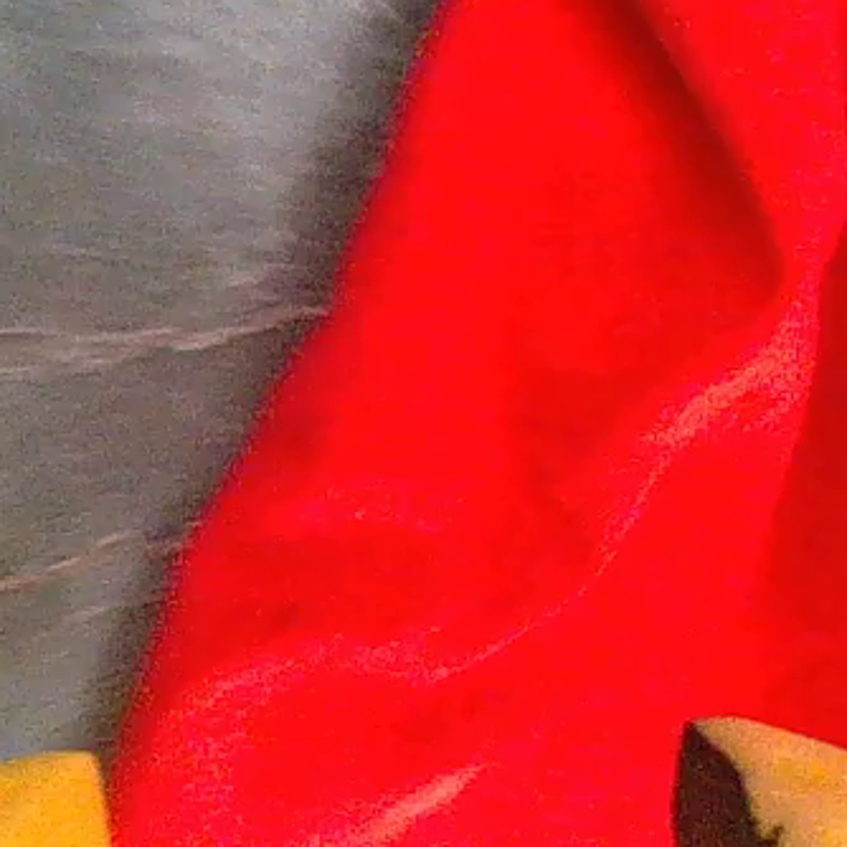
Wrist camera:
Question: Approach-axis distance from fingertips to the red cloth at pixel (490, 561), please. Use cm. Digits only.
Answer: 2.3

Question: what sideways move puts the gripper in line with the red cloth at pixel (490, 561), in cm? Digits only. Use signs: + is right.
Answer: 1.1

